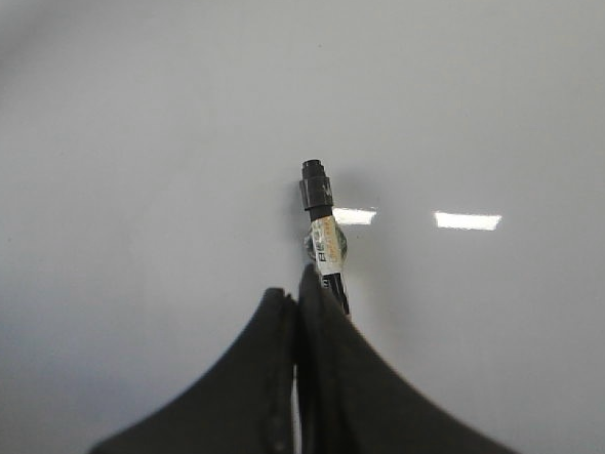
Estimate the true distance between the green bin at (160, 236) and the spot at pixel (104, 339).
Green bin not found
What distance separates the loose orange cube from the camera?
Not in this picture
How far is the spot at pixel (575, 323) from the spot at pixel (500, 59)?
About 7.9 in
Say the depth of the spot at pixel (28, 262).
About 14.2 in
